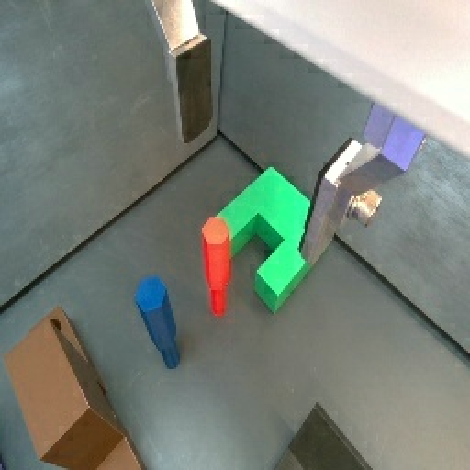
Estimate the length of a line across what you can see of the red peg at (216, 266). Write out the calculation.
True size ≈ 2.2 cm
Edge pixels: (204, 266), (230, 266)
Apparent size = 230 - 204 = 26 px
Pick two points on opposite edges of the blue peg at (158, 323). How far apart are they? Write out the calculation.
True size ≈ 2.1 cm
Edge pixels: (147, 327), (173, 318)
Apparent size = √((173 - 147)² + (327 - 318)²) = 28 px
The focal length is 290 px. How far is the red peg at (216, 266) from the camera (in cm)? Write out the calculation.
Distance from the camera = focal length × true size / apparent size = 290 × 2.2 / 26 = 24.5 cm
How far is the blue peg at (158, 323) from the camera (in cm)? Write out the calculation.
Distance from the camera = focal length × true size / apparent size = 290 × 2.1 / 28 = 21.8 cm
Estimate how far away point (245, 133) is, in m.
0.411
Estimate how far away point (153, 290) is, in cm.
20.5
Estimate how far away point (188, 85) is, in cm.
15.4
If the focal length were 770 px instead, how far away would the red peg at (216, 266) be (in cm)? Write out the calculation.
Distance from the camera = focal length × true size / apparent size = 770 × 2.2 / 26 = 65.2 cm
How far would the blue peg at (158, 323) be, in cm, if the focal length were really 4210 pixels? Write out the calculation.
Distance from the camera = focal length × true size / apparent size = 4210 × 2.1 / 28 = 315.8 cm
